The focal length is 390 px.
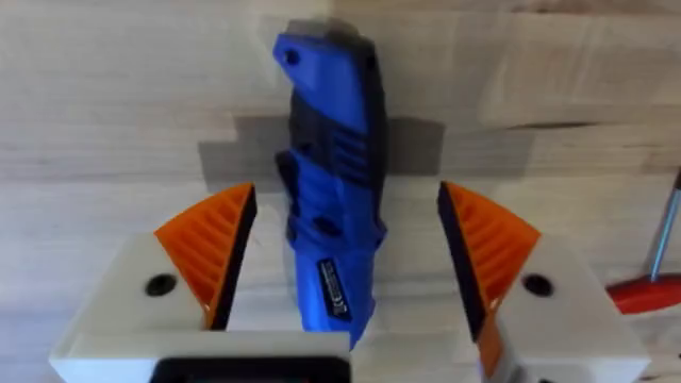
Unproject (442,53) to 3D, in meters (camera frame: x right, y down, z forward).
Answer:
(0.048, -0.066, 0.194)

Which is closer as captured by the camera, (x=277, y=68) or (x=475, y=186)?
(x=277, y=68)

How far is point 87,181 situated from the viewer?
0.215 metres

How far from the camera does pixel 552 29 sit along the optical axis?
0.192m

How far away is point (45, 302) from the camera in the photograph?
26.1 centimetres

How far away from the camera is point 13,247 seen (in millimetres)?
235

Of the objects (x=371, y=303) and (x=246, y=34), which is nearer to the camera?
(x=246, y=34)

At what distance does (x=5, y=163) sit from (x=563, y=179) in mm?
317

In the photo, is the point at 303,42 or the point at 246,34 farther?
the point at 246,34

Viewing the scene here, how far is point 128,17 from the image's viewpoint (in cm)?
17.3

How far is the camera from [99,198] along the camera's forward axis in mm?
222

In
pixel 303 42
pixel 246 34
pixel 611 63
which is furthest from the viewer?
pixel 611 63

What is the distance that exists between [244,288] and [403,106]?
0.539 ft

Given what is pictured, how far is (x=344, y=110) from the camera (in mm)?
167

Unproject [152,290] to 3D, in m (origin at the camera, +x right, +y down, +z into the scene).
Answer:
(-0.065, 0.036, 0.132)

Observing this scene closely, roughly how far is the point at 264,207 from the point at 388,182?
0.076 metres

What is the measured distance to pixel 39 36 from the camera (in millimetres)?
174

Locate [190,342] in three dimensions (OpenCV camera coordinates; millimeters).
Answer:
(-43, 44, 109)

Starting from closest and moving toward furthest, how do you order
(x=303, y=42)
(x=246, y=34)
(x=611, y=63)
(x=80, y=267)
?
(x=303, y=42)
(x=246, y=34)
(x=611, y=63)
(x=80, y=267)

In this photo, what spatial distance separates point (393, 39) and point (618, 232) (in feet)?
0.703

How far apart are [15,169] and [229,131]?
0.383 ft

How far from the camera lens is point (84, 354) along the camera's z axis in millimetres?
107

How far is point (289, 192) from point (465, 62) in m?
0.111
